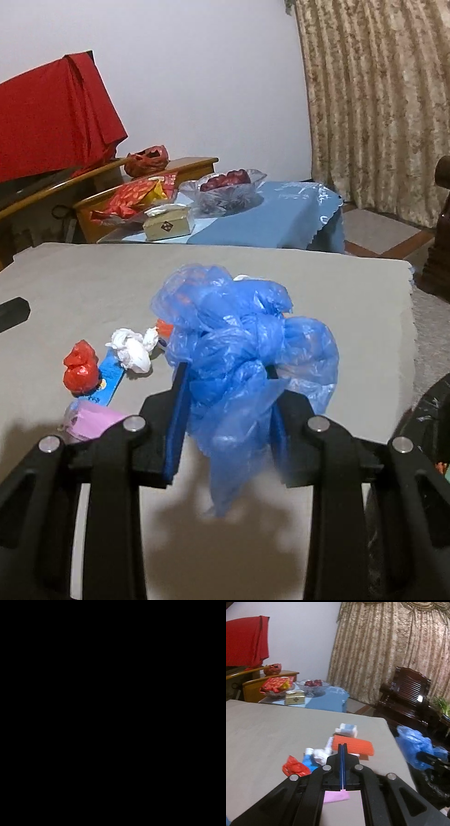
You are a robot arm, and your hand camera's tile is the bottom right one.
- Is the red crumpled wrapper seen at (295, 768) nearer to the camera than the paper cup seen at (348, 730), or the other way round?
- the red crumpled wrapper
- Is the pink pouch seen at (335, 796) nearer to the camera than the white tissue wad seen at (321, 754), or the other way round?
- the pink pouch
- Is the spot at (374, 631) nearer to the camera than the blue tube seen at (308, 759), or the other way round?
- the blue tube seen at (308, 759)
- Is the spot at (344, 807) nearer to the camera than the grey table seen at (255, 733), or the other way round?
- the spot at (344, 807)
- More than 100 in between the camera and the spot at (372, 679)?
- nope
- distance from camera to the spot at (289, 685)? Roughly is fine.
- about 68 cm
